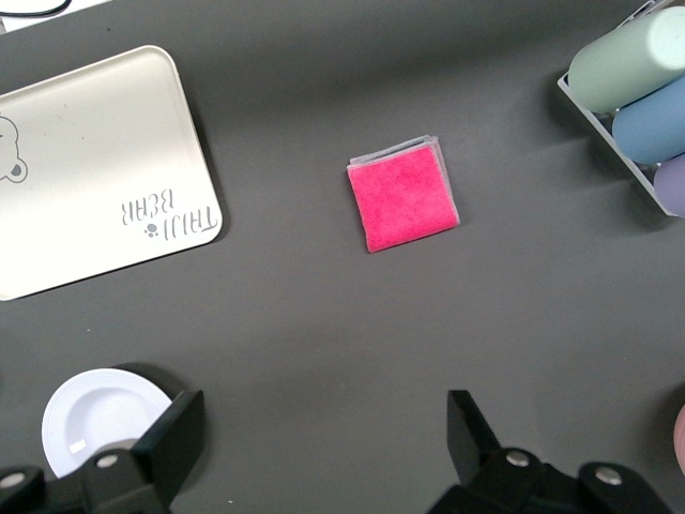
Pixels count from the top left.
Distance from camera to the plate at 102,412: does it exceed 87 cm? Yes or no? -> no
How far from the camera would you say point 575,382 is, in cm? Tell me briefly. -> Point 575,382 sits 55.2 cm from the camera.
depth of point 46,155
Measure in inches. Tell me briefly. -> The camera sees point 46,155 at a depth of 22.7 in.
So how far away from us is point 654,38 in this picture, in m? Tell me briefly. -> The depth of point 654,38 is 0.356 m.
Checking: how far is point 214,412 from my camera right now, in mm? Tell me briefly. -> From the viewpoint of this photo, point 214,412 is 608 mm away.
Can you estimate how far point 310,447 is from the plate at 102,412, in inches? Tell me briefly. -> The real-world distance between the plate at 102,412 and point 310,447 is approximately 12.5 in.
